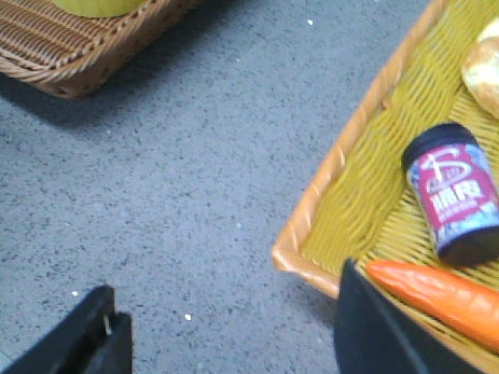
is the pink label more right than the gripper fingers
=> Yes.
gripper has to go left to reach the small dark can?
=> No.
What distance along the pointing axis separates the jaws from the pink label?
=> 7.5in.
